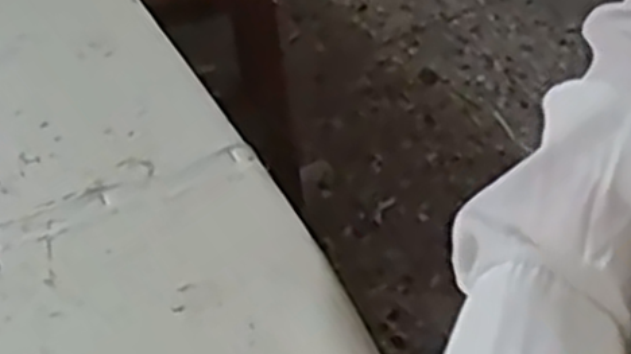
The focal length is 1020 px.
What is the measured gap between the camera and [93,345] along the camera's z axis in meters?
0.698

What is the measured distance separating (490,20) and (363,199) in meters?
0.554

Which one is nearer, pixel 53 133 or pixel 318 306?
pixel 318 306

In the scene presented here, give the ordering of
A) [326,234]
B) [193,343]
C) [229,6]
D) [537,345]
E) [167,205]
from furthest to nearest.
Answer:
[326,234] > [229,6] > [167,205] > [193,343] > [537,345]

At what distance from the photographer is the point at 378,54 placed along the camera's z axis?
2045mm

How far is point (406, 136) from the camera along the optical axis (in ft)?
6.128

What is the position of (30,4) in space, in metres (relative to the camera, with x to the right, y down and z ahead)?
(-0.285, -0.173, 1.008)

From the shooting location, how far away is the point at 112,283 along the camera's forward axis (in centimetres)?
73.5

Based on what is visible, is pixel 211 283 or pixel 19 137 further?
pixel 19 137

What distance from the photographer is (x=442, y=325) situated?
5.247 feet

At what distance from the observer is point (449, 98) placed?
195.2cm

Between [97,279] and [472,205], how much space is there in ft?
1.377

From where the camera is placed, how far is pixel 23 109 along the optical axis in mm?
874

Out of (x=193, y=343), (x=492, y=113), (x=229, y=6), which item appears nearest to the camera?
(x=193, y=343)

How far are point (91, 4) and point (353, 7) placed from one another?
122.1 cm

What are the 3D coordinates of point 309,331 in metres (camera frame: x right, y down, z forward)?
(-0.004, 0.105, 0.695)

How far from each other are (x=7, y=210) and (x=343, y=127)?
1.132 metres

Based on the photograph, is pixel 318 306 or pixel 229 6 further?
pixel 229 6

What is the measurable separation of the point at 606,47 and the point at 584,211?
80 mm

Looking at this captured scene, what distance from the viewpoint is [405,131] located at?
1878 millimetres

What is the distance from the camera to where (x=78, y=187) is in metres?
0.804

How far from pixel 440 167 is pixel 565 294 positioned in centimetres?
149.9

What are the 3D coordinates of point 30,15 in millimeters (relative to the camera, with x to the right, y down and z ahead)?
(-281, -160, 994)
